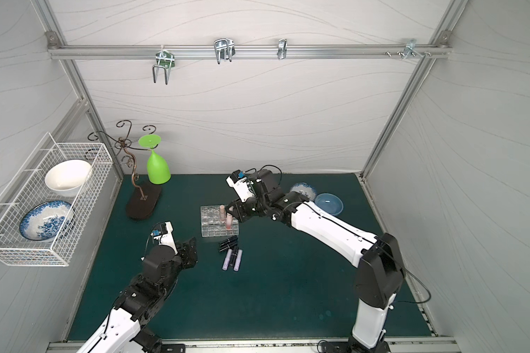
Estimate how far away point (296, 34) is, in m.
0.813
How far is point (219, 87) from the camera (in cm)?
94.6
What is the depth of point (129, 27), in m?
0.797
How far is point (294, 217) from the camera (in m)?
0.598
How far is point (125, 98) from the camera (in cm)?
97.4
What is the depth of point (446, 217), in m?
0.813
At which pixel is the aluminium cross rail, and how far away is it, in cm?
(437, 49), 80.9 cm
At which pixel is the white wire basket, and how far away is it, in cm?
(39, 217), 64.8 cm
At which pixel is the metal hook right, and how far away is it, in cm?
(410, 47), 78.8 cm
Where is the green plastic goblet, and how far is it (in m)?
(158, 172), 0.936 m
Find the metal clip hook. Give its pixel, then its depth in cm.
(282, 51), 79.8 cm
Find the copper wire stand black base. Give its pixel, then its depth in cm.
(141, 203), 111.1 cm
